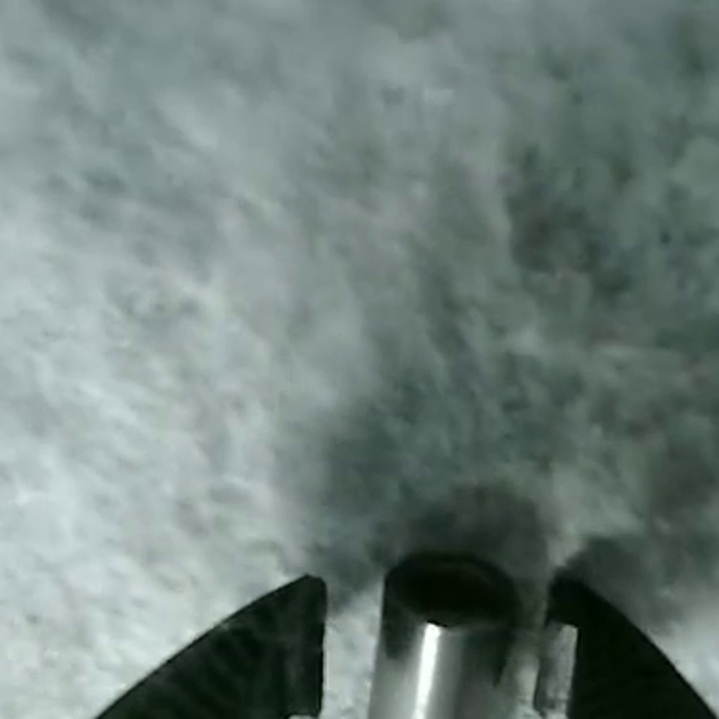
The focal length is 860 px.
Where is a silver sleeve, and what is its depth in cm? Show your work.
Location: (441, 704)
Edges: (371, 683), (494, 701)
Apparent size = √((494 - 371)² + (701 - 683)²) = 124 px
Physical size ≈ 1.7 cm
Distance from the camera = focal length × physical size / apparent size = 860 × 1.7 / 124 = 11.8 cm
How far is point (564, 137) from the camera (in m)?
0.098
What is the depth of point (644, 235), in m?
0.101
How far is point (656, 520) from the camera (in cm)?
11.4
